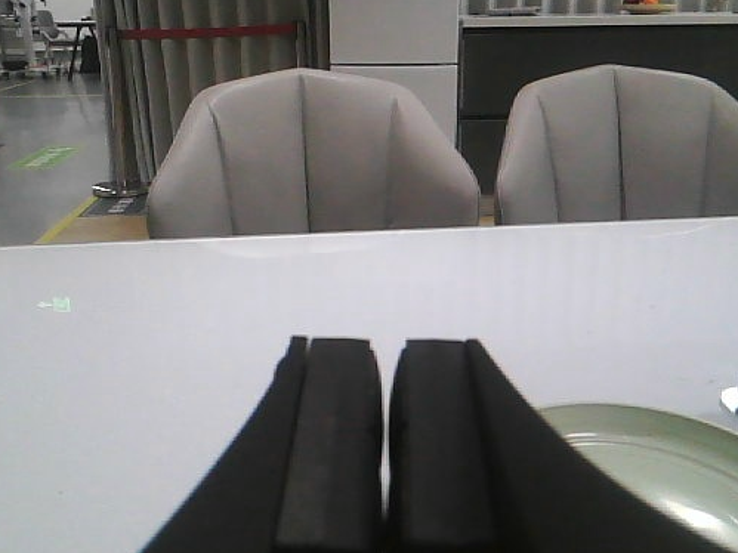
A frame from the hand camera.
### Estimate the camera's range to the spot at pixel (x=388, y=315).
Approx. 25.9in.

### Estimate the camera's range to the spot at pixel (x=604, y=395).
Approx. 20.6in.

### Estimate the camera's range to the spot at pixel (x=508, y=216).
Approx. 43.3in.

